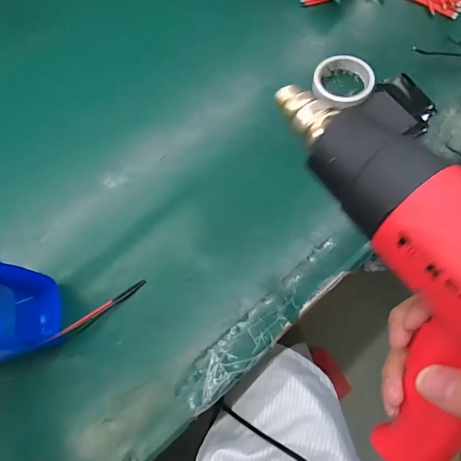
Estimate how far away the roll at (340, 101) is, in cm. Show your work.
Opposite edges: (312, 81), (375, 81)
Physical size ~ 9.8 cm
Size in the image = 375 - 312 = 63 px
Focal length ~ 380 px
Distance = focal length * physical size / size in the image = 380 * 9.8 / 63 = 59.1 cm
